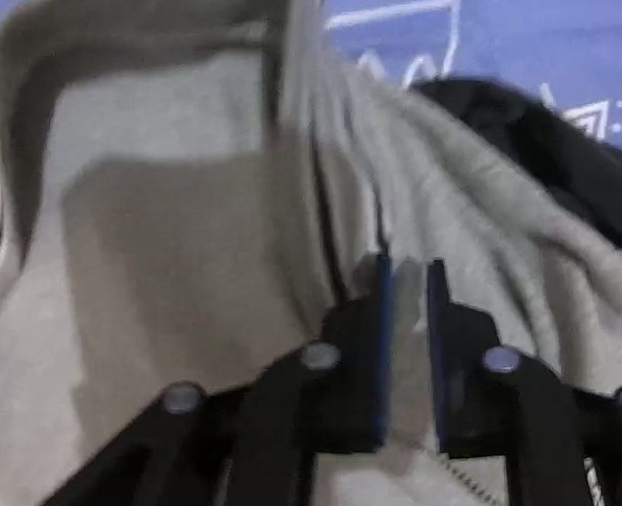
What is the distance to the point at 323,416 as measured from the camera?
7.4 cm

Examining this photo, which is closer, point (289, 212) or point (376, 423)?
point (376, 423)

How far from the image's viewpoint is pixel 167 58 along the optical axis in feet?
0.433

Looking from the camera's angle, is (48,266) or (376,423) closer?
(376,423)

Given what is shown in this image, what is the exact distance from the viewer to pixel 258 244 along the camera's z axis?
0.426 ft

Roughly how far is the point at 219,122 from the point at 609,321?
0.140 metres

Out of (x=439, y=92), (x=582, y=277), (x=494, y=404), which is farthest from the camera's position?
(x=439, y=92)

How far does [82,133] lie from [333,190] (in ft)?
0.286

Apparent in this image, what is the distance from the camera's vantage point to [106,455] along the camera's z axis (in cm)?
6.5

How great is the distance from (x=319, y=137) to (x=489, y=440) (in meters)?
0.088

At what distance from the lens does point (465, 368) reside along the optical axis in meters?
0.080

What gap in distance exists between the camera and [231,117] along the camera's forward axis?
133 mm

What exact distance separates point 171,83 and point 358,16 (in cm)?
7.5

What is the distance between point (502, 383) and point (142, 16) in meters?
0.135

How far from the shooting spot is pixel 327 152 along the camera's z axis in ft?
0.395

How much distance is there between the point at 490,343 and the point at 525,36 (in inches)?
5.77

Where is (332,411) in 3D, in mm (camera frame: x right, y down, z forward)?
(3, 28, 75)

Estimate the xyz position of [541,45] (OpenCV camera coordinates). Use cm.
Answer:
(10.0, -9.0, 16.1)

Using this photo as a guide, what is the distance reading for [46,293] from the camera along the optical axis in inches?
5.07

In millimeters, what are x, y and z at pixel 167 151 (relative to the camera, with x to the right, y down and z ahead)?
(-46, -30, 133)

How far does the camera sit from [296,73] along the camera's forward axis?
0.388 ft

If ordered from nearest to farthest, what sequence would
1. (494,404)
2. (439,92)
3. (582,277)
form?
(494,404) < (582,277) < (439,92)

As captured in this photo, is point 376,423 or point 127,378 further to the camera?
point 127,378
